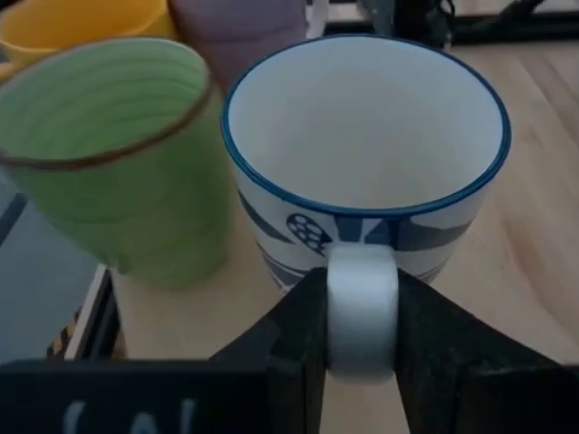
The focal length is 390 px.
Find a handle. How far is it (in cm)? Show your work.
Pixel: (363, 283)
Edge pixels: (362, 245), (362, 379)
Size in pixels = 379 − 245 = 134 px
True size ≈ 3.3 cm
Depth = focal length × true size / size in pixels = 390 × 3.3 / 134 = 9.6 cm
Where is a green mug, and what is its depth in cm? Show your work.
Pixel: (100, 139)
Edge pixels: (97, 42), (109, 266)
Size in pixels = √((109 − 97)² + (266 − 42)²) = 224 px
True size ≈ 10.0 cm
Depth = focal length × true size / size in pixels = 390 × 10.0 / 224 = 17.4 cm
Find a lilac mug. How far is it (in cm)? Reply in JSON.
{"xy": [234, 30], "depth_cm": 22.1}
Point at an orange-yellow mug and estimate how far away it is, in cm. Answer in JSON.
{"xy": [41, 25], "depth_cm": 21.5}
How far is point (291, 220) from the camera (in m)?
0.105
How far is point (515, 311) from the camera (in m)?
0.354
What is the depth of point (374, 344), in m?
0.090
